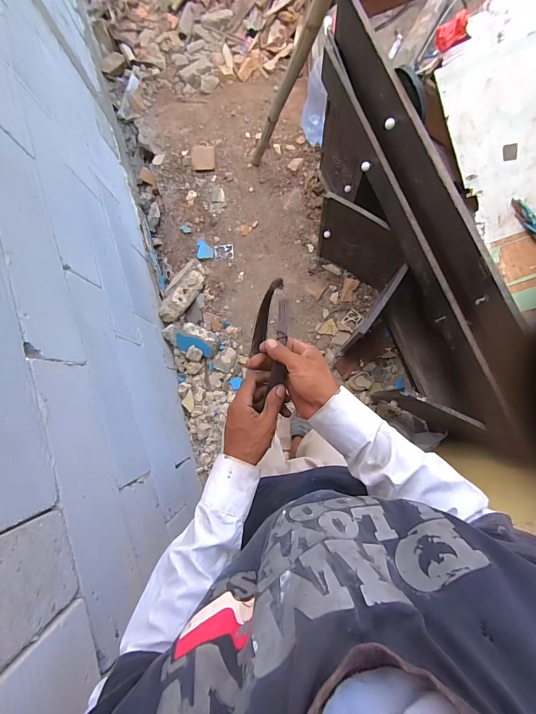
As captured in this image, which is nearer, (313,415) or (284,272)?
(313,415)

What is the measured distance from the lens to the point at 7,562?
1.542 feet

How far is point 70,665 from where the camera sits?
0.501 meters

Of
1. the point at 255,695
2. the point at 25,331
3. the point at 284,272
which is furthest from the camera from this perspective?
the point at 284,272

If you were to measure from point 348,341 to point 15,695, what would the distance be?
1.410 meters

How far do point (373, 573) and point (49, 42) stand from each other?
2077 mm

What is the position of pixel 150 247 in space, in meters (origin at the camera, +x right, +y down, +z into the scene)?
(-0.652, -0.605, 1.812)

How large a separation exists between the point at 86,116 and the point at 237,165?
2.407ft

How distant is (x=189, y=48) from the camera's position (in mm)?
2096

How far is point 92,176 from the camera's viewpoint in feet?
4.424

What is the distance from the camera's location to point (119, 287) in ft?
4.018

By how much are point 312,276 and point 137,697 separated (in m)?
1.514

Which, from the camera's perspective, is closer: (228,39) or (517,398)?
(517,398)

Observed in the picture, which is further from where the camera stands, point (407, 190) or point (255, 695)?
point (407, 190)

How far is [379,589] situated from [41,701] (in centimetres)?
54.2

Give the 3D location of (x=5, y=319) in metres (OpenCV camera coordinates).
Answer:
(-0.497, -0.071, 0.620)

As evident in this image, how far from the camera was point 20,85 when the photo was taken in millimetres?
983

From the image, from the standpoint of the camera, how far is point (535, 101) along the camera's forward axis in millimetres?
779

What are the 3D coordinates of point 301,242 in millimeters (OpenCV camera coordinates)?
(165, -570, 1622)

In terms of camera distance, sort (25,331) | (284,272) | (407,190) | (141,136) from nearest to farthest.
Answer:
1. (25,331)
2. (407,190)
3. (284,272)
4. (141,136)

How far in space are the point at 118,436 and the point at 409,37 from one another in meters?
1.392

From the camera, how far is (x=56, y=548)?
22.26 inches

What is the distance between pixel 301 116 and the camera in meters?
1.749
